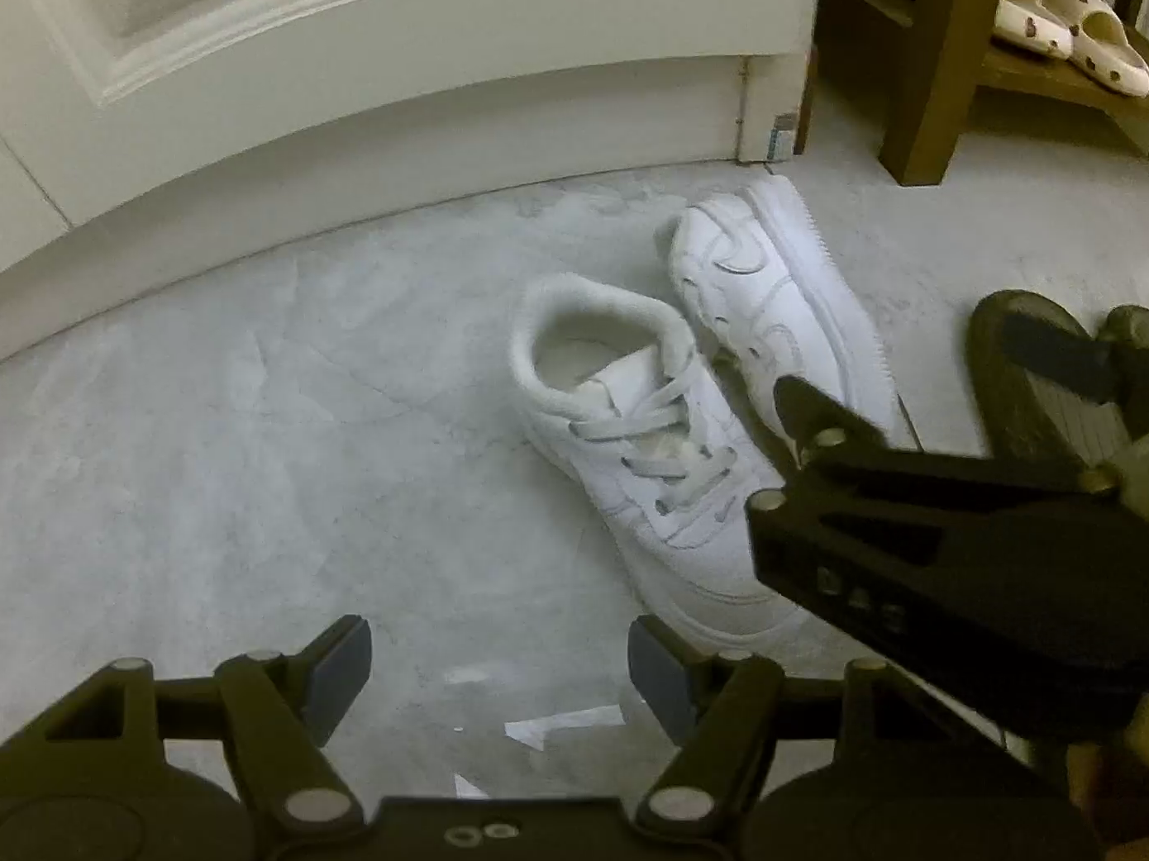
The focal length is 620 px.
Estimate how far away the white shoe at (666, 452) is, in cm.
21.0
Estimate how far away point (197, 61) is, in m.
0.204
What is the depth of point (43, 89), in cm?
18.4
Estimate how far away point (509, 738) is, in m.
0.209
